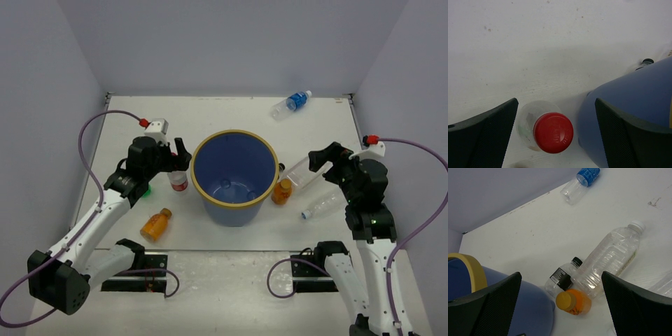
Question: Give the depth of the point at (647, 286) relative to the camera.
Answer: ~339 mm

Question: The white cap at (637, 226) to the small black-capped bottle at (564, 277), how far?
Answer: ~235 mm

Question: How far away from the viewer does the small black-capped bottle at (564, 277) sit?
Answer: ~390 mm

